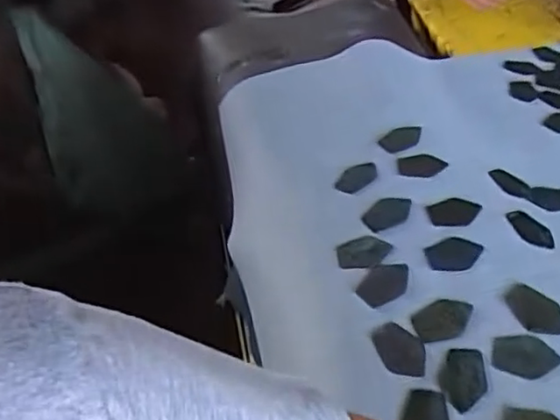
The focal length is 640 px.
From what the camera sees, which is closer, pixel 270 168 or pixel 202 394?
pixel 202 394

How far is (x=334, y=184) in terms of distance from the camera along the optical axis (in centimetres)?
71.7

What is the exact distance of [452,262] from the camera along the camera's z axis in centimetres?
60.6

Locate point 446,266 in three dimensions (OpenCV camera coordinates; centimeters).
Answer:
(16.1, 5.4, 60.6)

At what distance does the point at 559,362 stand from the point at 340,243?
0.235m

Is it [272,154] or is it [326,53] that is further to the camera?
[326,53]

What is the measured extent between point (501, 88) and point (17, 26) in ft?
4.240

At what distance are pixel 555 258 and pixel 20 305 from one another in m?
0.542

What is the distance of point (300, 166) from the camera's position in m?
0.771

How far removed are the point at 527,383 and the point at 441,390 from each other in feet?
0.230

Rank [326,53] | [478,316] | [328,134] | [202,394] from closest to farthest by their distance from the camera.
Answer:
1. [202,394]
2. [478,316]
3. [328,134]
4. [326,53]

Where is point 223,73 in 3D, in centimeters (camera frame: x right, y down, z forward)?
(-9.1, -22.6, 105.9)

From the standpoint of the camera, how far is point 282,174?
2.558 feet

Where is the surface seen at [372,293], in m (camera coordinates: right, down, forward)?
(0.088, 0.078, 0.602)

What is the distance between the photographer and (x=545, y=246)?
0.619 metres

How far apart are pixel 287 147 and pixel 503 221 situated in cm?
29.3

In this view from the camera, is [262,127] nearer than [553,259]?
No

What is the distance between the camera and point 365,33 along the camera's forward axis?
97.1 centimetres

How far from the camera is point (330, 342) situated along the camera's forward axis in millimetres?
592

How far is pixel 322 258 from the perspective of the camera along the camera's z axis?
2.145 feet

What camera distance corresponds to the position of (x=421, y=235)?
2.086 feet

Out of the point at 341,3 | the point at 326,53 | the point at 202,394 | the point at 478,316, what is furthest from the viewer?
the point at 341,3
